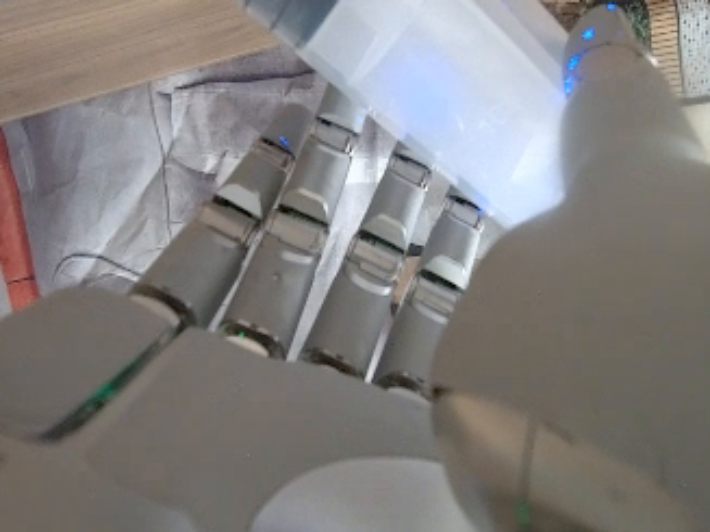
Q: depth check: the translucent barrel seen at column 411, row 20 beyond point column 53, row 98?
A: no
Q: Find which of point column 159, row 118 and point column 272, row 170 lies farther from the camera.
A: point column 159, row 118
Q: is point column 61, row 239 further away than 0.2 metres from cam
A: yes
